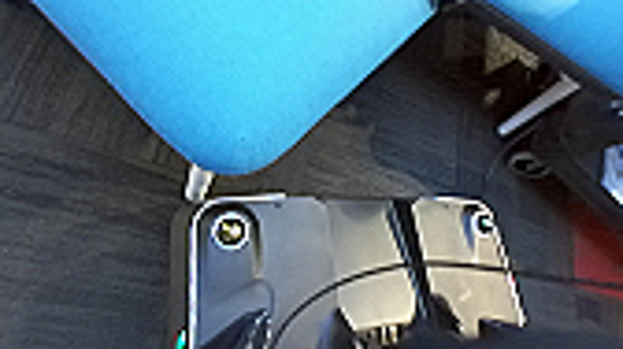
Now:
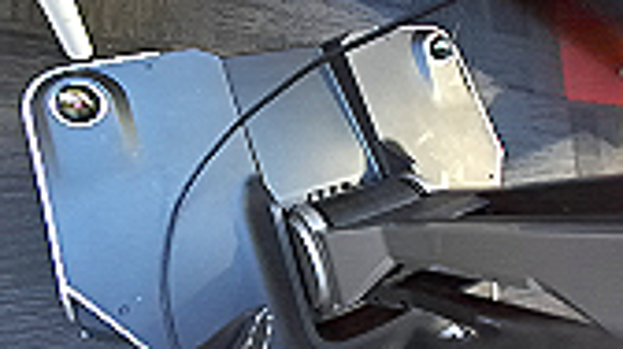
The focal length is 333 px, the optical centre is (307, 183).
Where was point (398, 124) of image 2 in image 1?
[447, 282]
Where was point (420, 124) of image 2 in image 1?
[463, 285]
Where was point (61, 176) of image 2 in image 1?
[207, 287]
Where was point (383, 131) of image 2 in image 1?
[435, 287]
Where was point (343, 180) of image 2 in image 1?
[397, 321]
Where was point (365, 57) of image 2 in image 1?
[428, 221]
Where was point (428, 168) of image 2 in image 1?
[465, 325]
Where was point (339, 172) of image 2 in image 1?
[395, 314]
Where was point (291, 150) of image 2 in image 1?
[363, 288]
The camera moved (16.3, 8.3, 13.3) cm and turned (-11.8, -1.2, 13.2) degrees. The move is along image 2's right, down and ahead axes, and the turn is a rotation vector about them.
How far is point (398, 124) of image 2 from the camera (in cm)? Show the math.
Same point in image 1: (447, 282)
Lens distortion: small
Without the rotation = (447, 282) rotated by (11.8, 1.2, -13.2) degrees = (462, 178)
Parallax in x = 462 - 398 = 64 px
Pixels from centre = 462 - 307 = 155 px
Depth = (focal length * move right - pixels from centre * move ahead) / parallax = (333 * 16.3 - 155 * 13.3) / 64 = (5427.9 - 2061.5) / 64 = 3366.4 / 64 = 52.6 cm
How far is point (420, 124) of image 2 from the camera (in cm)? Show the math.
Same point in image 1: (463, 285)
Lens distortion: small
Without the rotation = (463, 285) rotated by (11.8, 1.2, -13.2) degrees = (478, 177)
Parallax in x = 478 - 420 = 58 px
Pixels from centre = 478 - 307 = 171 px
Depth = (focal length * move right - pixels from centre * move ahead) / parallax = (333 * 16.3 - 171 * 13.3) / 58 = (5427.9 - 2274.3) / 58 = 3153.6 / 58 = 54.4 cm
